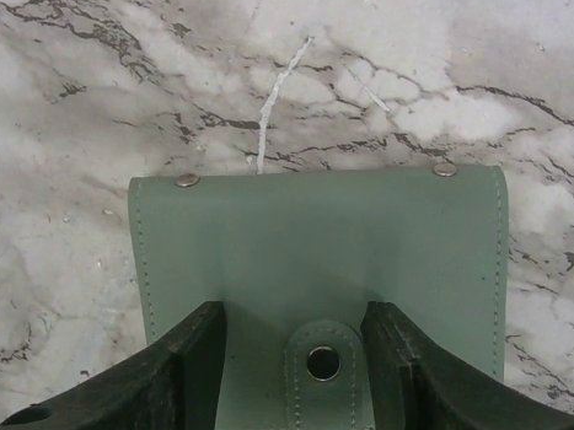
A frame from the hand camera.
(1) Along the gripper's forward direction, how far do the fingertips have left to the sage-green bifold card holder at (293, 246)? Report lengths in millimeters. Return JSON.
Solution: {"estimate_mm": 15}
